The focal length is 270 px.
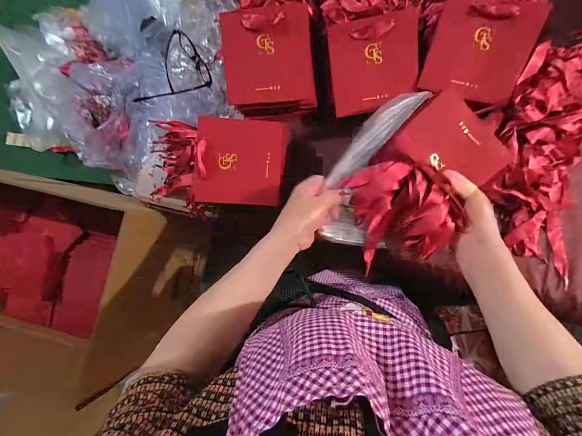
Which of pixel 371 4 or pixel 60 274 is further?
pixel 60 274

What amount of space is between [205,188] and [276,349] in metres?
0.31

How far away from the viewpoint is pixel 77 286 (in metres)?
0.79

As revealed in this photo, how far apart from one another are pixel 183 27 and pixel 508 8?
1.817 feet

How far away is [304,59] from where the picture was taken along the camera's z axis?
1.485 feet

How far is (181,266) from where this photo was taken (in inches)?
27.31

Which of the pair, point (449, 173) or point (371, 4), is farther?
point (371, 4)

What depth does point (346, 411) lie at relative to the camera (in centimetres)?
19.4

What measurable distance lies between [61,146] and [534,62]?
116.0 cm

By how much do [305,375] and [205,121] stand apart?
40.4cm

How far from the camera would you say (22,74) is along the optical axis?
0.68 m

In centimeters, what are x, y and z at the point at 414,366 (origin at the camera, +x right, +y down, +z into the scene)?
(9.2, 11.0, 20.3)

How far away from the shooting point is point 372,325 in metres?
0.25

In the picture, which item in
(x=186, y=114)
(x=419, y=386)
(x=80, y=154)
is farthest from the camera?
(x=80, y=154)

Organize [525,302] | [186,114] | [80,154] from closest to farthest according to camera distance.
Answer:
[525,302]
[186,114]
[80,154]

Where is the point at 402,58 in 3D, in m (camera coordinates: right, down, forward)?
(0.180, -0.260, 0.445)

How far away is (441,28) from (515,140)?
213mm

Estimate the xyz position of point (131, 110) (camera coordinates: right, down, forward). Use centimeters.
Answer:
(-31.6, -21.4, 54.3)

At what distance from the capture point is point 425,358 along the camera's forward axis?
0.688 ft

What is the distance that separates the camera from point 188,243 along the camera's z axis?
28.30 inches

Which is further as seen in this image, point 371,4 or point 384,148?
point 371,4

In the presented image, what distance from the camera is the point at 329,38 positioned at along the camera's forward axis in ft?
1.45

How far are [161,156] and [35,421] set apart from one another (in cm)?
143.7
